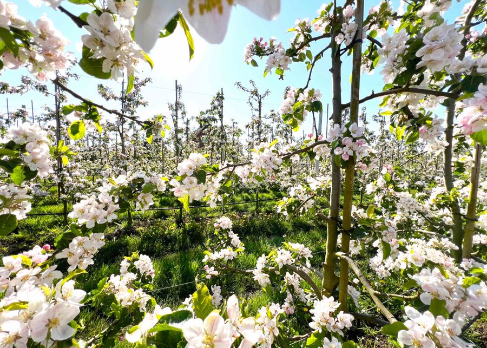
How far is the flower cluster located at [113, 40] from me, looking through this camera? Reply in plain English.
In this image, the depth of the flower cluster located at [113, 40] is roughly 35.2 cm.
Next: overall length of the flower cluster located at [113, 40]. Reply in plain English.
The real-world length of the flower cluster located at [113, 40] comes to approximately 10.9 cm.
